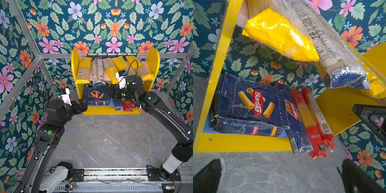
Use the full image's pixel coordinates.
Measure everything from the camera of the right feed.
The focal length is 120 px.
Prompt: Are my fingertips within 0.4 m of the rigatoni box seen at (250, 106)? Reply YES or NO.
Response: YES

